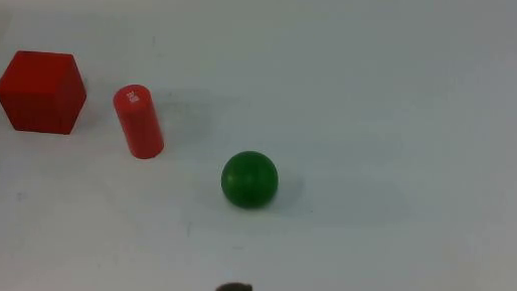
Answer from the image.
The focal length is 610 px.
The real width of the green ball is roughly four centimetres.
The red cylinder measures three centimetres across.
The photo places the red cylinder at a depth of forty-seven centimetres.
